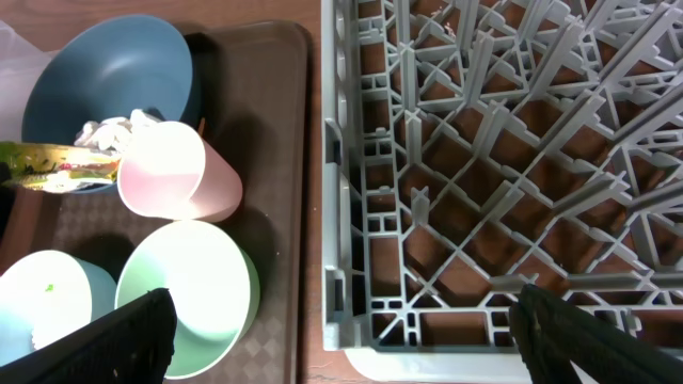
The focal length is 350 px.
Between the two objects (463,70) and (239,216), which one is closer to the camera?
(463,70)

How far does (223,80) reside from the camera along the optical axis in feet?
1.248

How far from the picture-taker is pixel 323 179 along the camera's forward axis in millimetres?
216

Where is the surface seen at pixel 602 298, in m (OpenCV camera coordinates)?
(0.186, 0.076, 0.242)

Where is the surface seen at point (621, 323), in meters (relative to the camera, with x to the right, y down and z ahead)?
(0.192, 0.090, 0.232)

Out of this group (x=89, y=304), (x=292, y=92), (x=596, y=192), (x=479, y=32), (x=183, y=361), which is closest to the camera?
(x=596, y=192)

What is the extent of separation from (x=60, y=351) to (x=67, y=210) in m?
0.403

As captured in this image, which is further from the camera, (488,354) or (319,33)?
(319,33)

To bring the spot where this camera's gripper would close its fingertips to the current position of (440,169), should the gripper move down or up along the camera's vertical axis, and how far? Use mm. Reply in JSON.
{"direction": "up", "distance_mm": 53}

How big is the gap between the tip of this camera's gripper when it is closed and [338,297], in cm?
11.9

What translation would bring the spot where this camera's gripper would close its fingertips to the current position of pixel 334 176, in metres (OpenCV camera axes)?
(-0.002, -0.043, 0.121)

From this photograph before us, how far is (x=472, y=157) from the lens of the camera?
28.4 cm

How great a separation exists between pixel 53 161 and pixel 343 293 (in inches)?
12.35

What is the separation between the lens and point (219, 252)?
0.300m

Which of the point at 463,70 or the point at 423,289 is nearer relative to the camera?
the point at 423,289

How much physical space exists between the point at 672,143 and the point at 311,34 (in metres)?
0.331

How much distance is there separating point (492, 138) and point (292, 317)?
0.213 meters

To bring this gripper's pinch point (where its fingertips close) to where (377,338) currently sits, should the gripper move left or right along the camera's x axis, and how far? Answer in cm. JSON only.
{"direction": "right", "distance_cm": 3.0}

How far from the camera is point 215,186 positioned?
273mm

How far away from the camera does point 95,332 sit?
0.068 meters

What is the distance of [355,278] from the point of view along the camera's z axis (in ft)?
0.875

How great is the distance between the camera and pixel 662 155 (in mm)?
251

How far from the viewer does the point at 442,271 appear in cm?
27.8

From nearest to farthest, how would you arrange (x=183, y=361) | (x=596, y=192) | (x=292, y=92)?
(x=596, y=192) < (x=183, y=361) < (x=292, y=92)

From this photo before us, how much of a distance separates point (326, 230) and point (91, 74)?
372 millimetres

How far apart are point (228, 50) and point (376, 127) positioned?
201mm

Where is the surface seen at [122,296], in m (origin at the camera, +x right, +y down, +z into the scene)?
(-0.177, 0.087, 0.281)
